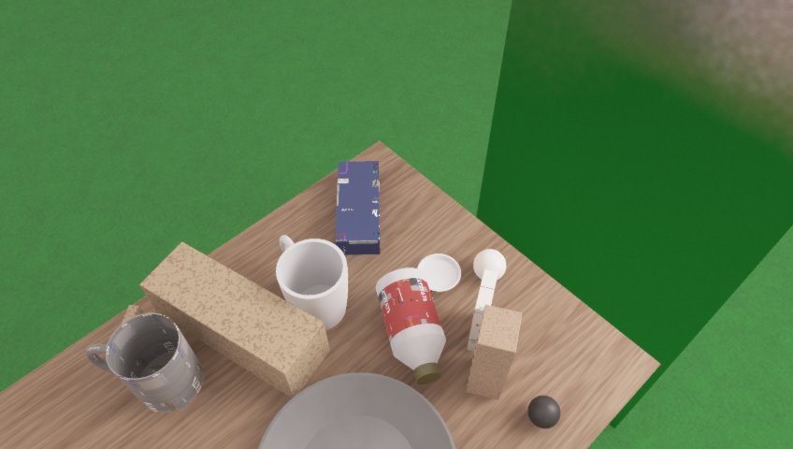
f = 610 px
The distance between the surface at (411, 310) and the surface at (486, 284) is 9 centimeters.
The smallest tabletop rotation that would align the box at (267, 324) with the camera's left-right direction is 31°.
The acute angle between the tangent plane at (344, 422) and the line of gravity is 89°.
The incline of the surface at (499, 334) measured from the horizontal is 0°.
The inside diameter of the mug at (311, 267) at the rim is 7 centimeters.
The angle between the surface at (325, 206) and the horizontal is 0°.
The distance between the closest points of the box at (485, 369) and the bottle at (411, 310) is 3 centimeters.
